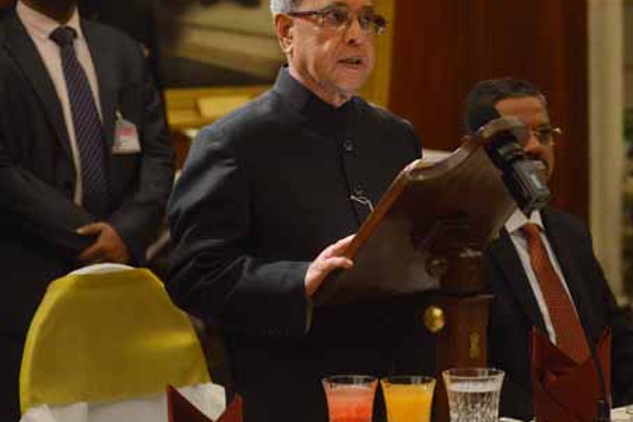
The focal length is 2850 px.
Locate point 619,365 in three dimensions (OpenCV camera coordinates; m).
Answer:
(0.72, 0.37, 6.75)

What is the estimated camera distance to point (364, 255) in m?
4.69

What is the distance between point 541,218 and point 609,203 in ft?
17.6

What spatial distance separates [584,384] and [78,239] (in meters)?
2.53

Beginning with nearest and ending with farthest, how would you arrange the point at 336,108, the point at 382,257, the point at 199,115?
the point at 382,257, the point at 336,108, the point at 199,115

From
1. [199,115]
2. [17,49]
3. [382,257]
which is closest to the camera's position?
[382,257]

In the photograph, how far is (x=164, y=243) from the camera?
338 inches

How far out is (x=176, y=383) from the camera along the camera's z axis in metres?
5.63

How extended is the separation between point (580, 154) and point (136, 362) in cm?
623

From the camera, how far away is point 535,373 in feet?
17.1

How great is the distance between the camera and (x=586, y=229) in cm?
692

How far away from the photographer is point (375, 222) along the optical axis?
14.9 feet

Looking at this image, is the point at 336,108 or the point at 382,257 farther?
the point at 336,108

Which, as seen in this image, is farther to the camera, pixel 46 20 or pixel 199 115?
pixel 199 115

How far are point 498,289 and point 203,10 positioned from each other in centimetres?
355

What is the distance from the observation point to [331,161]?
18.1ft

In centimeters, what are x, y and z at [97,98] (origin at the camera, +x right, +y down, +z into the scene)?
(-59, -30, 770)

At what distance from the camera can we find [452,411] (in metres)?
4.45

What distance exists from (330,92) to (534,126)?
58.6 inches

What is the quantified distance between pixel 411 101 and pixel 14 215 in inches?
154

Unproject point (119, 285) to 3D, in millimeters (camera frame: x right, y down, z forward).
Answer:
(-384, 146, 5549)

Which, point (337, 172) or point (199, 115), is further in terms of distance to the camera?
point (199, 115)

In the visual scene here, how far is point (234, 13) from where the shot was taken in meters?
10.0
